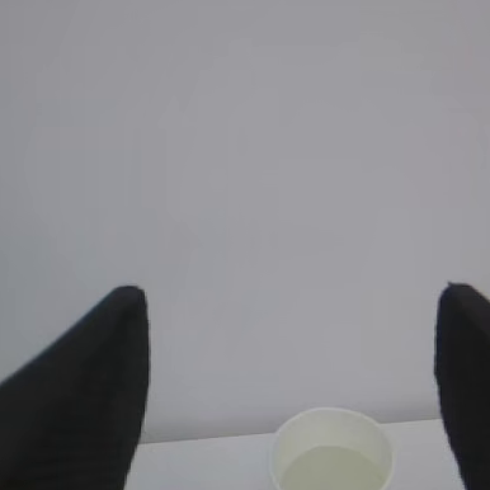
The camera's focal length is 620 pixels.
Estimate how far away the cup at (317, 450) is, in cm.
39.5
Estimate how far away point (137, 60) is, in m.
0.466
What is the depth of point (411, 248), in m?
0.538
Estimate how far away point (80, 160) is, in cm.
49.2
